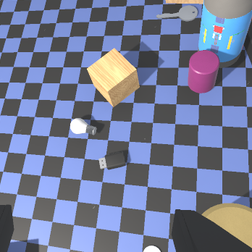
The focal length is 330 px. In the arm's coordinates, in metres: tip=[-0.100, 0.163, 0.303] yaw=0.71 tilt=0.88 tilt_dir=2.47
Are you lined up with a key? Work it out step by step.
Key: at (182, 14)
Spot straight below the gripper: (143, 249)
Gap right in the picture ≈ 0.074 m
Gap up in the picture ≈ 0.341 m
Picture right, in the arm's axes = (cos(yaw), sin(yaw)) = (cos(0.71), sin(0.71)) = (0.758, 0.652)
Picture up, in the arm's axes = (-sin(yaw), cos(yaw)) = (-0.652, 0.758)
Move = gap right × picture right + gap up × picture up = 0.074 × (0.758, 0.652) + 0.341 × (-0.652, 0.758) = (-0.166, 0.307) m
Goal = tip + move = (-0.100, 0.163) + (-0.166, 0.307) = (-0.266, 0.470) m
Length of the move = √((-0.166)² + 0.307²) = 0.349 m
Lined up (within 0.02 m)? 0.349 ≥ 0.02, so no
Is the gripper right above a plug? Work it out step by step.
Plug: at (112, 161)
Spot straight below the gripper: (143, 249)
Gap right in the picture ≈ -0.035 m
Gap up in the picture ≈ 0.108 m
Picture right, in the arm's axes = (cos(yaw), sin(yaw)) = (cos(0.71), sin(0.71)) = (0.758, 0.652)
Picture up, in the arm's axes = (-sin(yaw), cos(yaw)) = (-0.652, 0.758)
Move = gap right × picture right + gap up × picture up = -0.035 × (0.758, 0.652) + 0.108 × (-0.652, 0.758) = (-0.097, 0.059) m
Goal = tip + move = (-0.100, 0.163) + (-0.097, 0.059) = (-0.197, 0.222) m
Length of the move = √((-0.097)² + 0.059²) = 0.114 m
Lined up (within 0.02 m)? 0.114 ≥ 0.02, so no
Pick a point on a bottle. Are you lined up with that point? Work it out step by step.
Bottle: at (226, 23)
Spot straight below the gripper: (143, 249)
Gap right in the picture ≈ 0.112 m
Gap up in the picture ≈ 0.240 m
Picture right, in the arm's axes = (cos(yaw), sin(yaw)) = (cos(0.71), sin(0.71)) = (0.758, 0.652)
Picture up, in the arm's axes = (-sin(yaw), cos(yaw)) = (-0.652, 0.758)
Move = gap right × picture right + gap up × picture up = 0.112 × (0.758, 0.652) + 0.240 × (-0.652, 0.758) = (-0.072, 0.255) m
Goal = tip + move = (-0.100, 0.163) + (-0.072, 0.255) = (-0.172, 0.418) m
Length of the move = √((-0.072)² + 0.255²) = 0.265 m
Lined up (within 0.02 m)? 0.265 ≥ 0.02, so no
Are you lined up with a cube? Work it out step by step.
Cube: at (113, 77)
Spot straight below the gripper: (143, 249)
Gap right in the picture ≈ -0.027 m
Gap up in the picture ≈ 0.213 m
Picture right, in the arm's axes = (cos(yaw), sin(yaw)) = (cos(0.71), sin(0.71)) = (0.758, 0.652)
Picture up, in the arm's axes = (-sin(yaw), cos(yaw)) = (-0.652, 0.758)
Move = gap right × picture right + gap up × picture up = -0.027 × (0.758, 0.652) + 0.213 × (-0.652, 0.758) = (-0.159, 0.144) m
Goal = tip + move = (-0.100, 0.163) + (-0.159, 0.144) = (-0.259, 0.307) m
Length of the move = √((-0.159)² + 0.144²) = 0.215 m
Lined up (within 0.02 m)? 0.215 ≥ 0.02, so no
